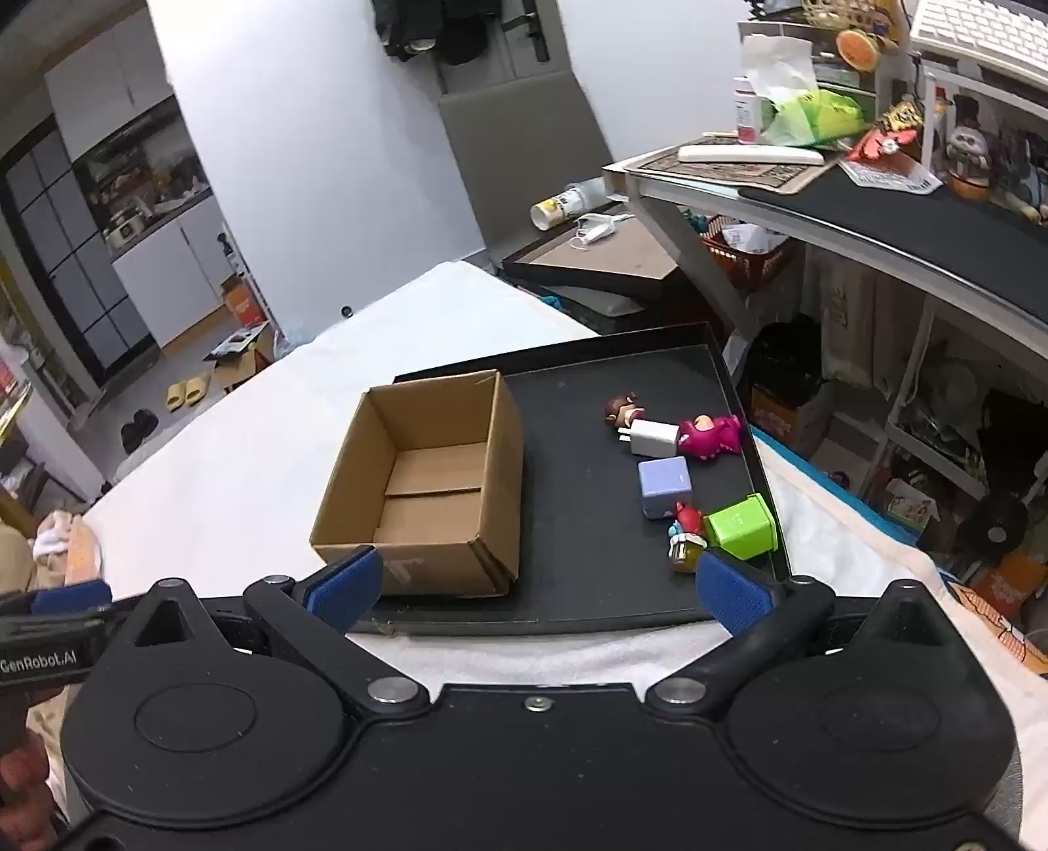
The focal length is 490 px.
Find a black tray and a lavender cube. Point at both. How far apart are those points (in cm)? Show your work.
Black tray: pixel (595, 565), depth ~ 42.1 cm
Lavender cube: pixel (663, 476), depth ~ 41.8 cm
Difference across the image ~ 9.9 cm
Depth difference = 42.1 - 41.8 = 0.3 cm
Total distance = sqrt(difference across the image**2 + depth difference**2) = sqrt(9.9**2 + 0.3**2) = 9.9 cm
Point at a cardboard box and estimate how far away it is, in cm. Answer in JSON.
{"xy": [424, 483], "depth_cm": 51.9}
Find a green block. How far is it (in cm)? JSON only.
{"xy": [744, 530], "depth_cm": 36.2}
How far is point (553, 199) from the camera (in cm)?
98.4
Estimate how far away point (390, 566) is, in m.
0.376
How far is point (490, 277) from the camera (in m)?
0.852
